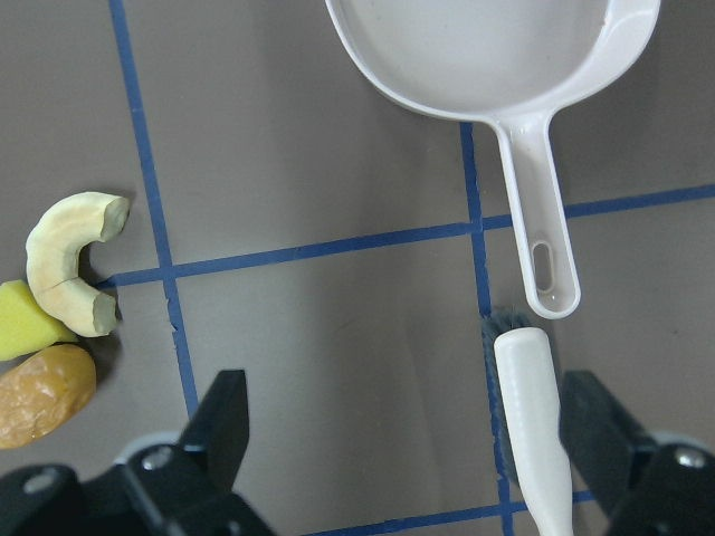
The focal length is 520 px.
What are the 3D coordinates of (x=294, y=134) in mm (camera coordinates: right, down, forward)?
(-51, -99, 388)

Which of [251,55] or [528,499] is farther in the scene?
[251,55]

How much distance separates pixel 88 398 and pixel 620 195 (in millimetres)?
430

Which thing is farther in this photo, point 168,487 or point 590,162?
point 590,162

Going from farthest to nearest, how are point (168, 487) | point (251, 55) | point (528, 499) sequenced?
point (251, 55), point (528, 499), point (168, 487)

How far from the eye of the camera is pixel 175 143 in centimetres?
38.6

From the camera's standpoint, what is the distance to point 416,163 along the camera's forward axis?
392mm

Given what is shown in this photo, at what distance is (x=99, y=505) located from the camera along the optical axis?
9.5cm

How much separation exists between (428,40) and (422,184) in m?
0.105

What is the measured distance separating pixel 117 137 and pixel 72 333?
0.152 m

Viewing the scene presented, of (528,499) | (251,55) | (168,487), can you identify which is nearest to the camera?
(168,487)

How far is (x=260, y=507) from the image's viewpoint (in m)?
0.401

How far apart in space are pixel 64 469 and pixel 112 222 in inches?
12.59

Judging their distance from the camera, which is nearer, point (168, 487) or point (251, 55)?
point (168, 487)

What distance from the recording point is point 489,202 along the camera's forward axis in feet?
1.296

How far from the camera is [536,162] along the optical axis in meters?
0.321

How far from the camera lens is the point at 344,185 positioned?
392 mm

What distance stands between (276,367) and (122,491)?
303mm

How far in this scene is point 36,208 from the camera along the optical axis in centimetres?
38.8

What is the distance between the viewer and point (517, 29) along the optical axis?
1.251ft

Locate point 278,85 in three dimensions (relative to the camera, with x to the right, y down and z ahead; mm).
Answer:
(-62, -135, 384)

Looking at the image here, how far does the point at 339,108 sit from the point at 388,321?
0.165 m

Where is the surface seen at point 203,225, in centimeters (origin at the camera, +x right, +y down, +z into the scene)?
(-12.0, -3.1, 39.1)
